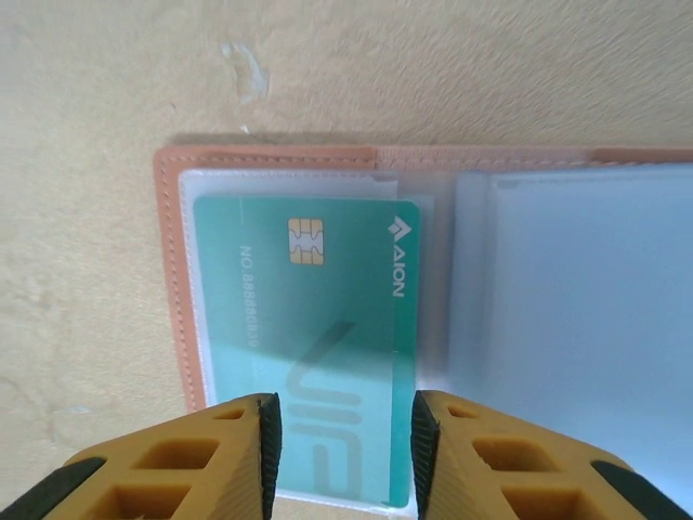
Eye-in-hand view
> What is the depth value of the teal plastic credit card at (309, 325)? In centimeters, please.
10.6
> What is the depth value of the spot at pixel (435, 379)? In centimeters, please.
10.2
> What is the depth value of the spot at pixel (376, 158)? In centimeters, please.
9.8
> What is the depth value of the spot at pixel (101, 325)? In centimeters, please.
13.6
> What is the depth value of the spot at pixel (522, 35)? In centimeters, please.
8.5
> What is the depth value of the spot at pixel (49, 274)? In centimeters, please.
13.6
